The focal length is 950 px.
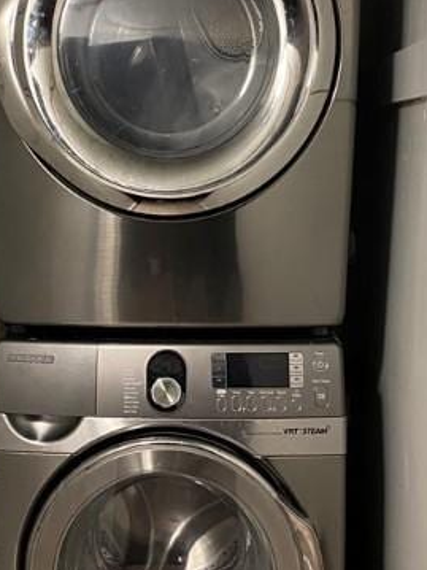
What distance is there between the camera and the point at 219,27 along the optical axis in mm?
1555

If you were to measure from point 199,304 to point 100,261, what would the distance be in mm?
179

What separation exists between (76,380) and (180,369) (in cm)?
17

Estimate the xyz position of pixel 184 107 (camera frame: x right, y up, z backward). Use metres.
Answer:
(-0.05, 0.29, -1.57)

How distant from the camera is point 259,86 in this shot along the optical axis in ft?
5.13

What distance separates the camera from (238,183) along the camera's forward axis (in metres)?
1.53

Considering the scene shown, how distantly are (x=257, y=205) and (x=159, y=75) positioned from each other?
268 millimetres

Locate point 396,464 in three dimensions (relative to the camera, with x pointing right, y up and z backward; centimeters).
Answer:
(32, -31, -166)

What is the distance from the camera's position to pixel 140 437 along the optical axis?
1572mm

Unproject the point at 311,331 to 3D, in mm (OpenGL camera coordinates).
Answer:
(172, -81, -1672)

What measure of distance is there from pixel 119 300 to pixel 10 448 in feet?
1.01

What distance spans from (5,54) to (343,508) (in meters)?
0.93

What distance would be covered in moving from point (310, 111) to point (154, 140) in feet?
0.85

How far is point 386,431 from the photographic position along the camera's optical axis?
5.72 feet

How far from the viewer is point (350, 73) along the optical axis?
1.53 metres

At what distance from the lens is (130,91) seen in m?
1.56

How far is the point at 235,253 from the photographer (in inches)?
61.7

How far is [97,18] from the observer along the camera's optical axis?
1.53 m
